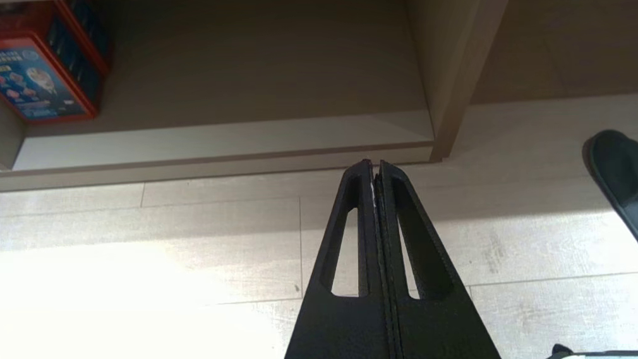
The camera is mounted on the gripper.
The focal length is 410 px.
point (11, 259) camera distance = 77 centimetres
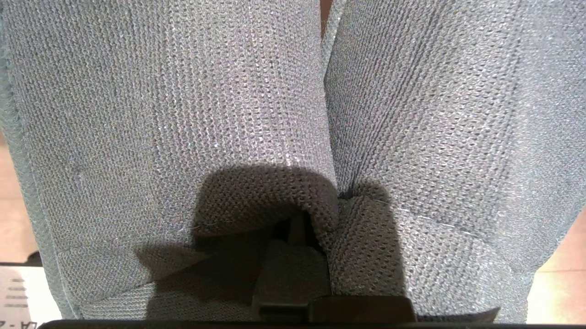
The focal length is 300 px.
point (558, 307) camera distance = 61 centimetres
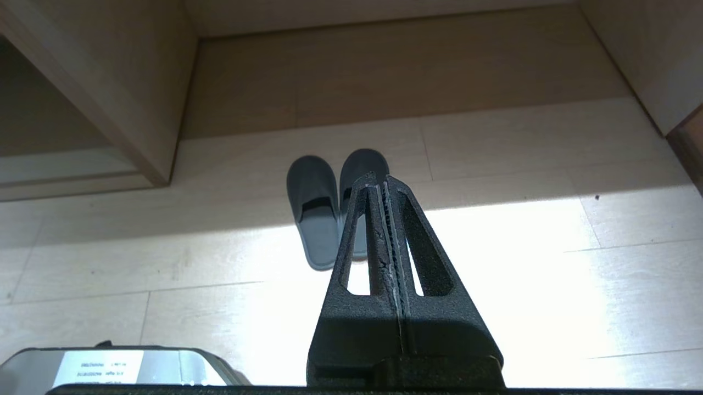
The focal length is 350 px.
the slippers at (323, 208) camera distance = 77 centimetres
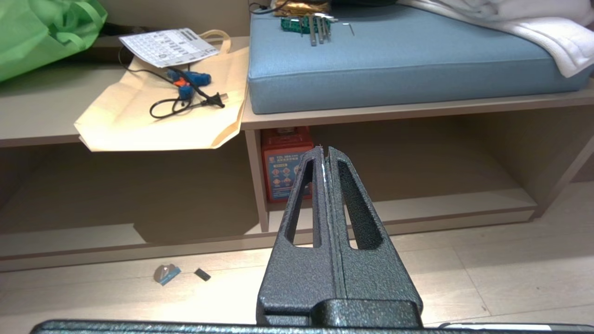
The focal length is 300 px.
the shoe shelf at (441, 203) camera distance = 88 centimetres
